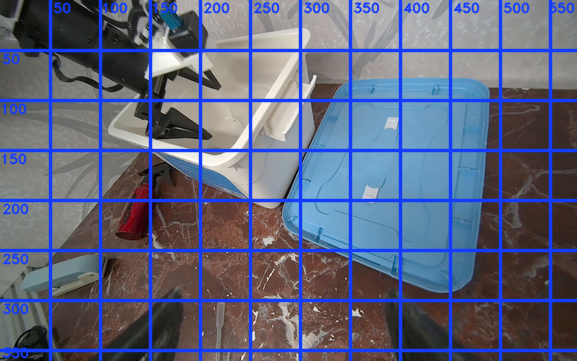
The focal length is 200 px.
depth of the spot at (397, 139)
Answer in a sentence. The camera is 34.5 centimeters from the spot at (397, 139).
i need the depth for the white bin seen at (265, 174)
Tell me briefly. Somewhere near 28.7 centimeters.
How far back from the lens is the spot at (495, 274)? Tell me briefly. 22.7 centimeters or so.
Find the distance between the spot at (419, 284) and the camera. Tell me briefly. 23.5 centimeters or so.
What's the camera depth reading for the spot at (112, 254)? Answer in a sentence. That's 45.5 centimeters.
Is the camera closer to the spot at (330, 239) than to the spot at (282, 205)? yes
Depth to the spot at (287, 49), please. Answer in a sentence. Its depth is about 33.0 centimeters.
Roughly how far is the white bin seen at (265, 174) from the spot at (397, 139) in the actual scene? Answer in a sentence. It's about 23.7 centimeters.
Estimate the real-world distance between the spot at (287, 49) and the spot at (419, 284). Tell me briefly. Roughly 36.0 centimeters.
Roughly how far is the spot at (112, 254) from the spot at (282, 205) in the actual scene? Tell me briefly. Best guess: 40.6 centimeters.
